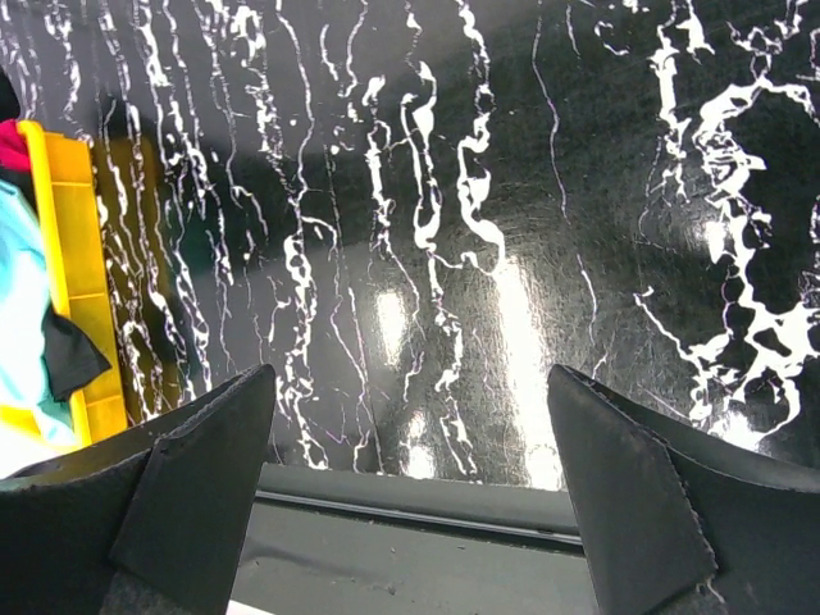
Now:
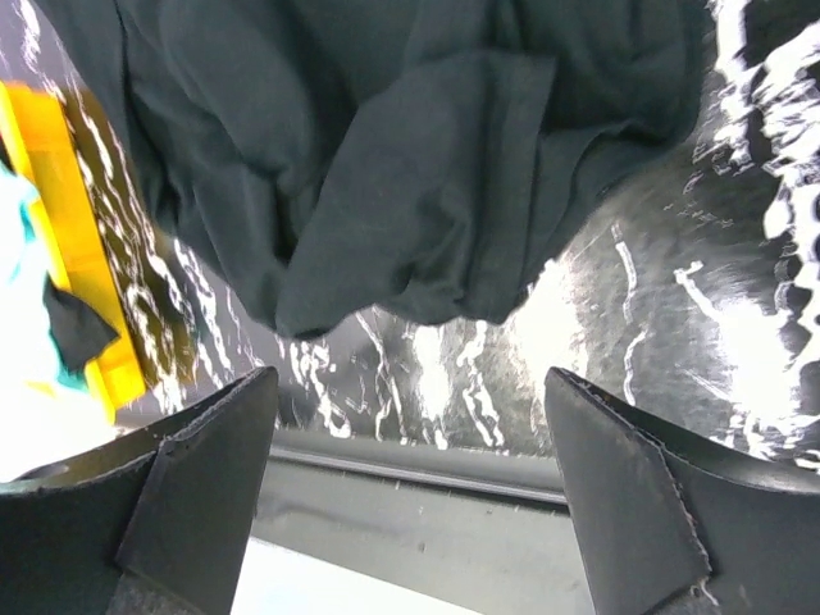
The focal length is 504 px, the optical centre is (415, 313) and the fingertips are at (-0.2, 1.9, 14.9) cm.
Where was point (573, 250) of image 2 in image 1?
[543, 277]
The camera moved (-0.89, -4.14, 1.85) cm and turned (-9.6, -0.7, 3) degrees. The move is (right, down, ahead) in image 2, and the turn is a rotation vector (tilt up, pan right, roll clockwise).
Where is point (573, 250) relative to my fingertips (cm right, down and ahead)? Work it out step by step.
Match in image 1: (543, 277)
Lens distortion: small
Without the rotation = (543, 277) rotated by (9.6, 0.7, -3) degrees = (549, 183)
Parallax in y = 183 - 250 = -67 px
Pixels from centre = 183 - 313 = -130 px
Depth = (focal length × move down - pixels from centre × move ahead) / parallax = (504 × (-4.14) - (-130) × 1.85) / (-67) = (-2086.56 - (-240.5)) / (-67) = -1846.06 / (-67) = 27.6 cm
Right of the camera = (x - centre x) × depth / focal length = (573 - 415) × 27.6 / 504 = 8.7 cm
Down from the camera = (y - centre y) × depth / focal length = (250 - 313) × 27.6 / 504 = -3.5 cm
Offset = (right, down, depth) - fingertips = (8.7, -3.5, 27.6) - (-0.2, 1.9, 14.9) = (8.9, -5.4, 12.7) cm
Would the fingertips close on that exact spot? no
